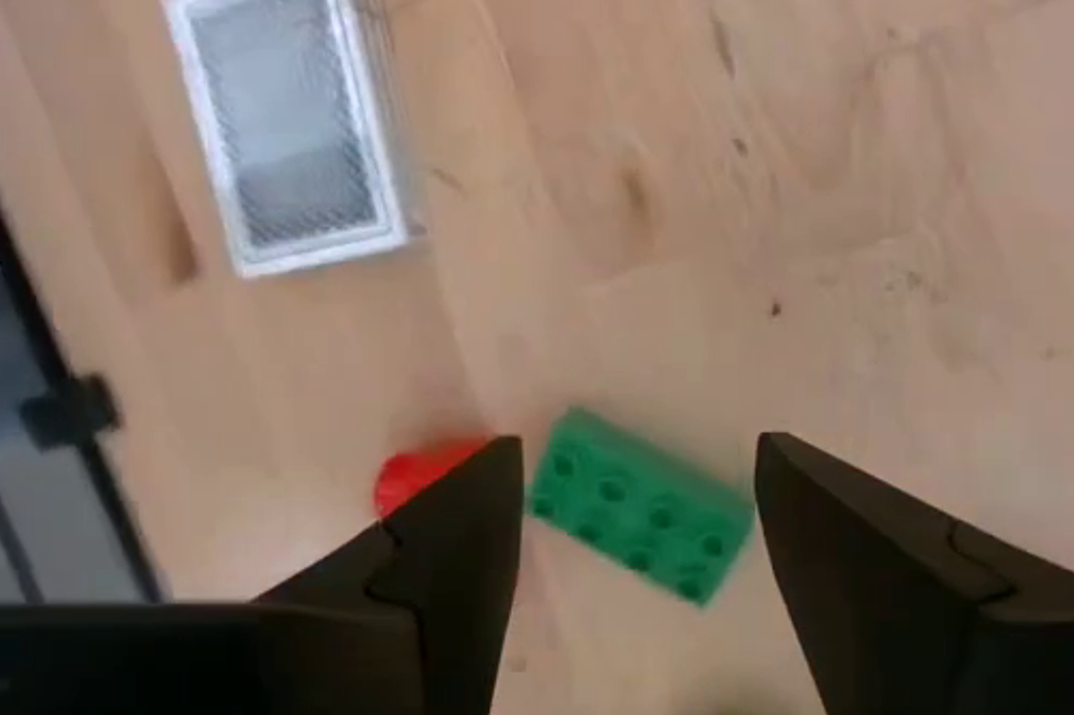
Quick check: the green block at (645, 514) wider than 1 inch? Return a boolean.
True
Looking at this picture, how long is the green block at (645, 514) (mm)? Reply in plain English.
The maximum extent of the green block at (645, 514) is roughly 63 millimeters.
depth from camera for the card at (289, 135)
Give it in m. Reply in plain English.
The card at (289, 135) lies at roughly 0.212 meters from the camera.
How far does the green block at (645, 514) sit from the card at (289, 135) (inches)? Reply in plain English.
distance from the card at (289, 135) to the green block at (645, 514) is roughly 6.2 inches
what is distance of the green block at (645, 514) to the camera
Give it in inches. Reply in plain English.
Along the camera's viewing axis, the green block at (645, 514) is 8.1 inches out.
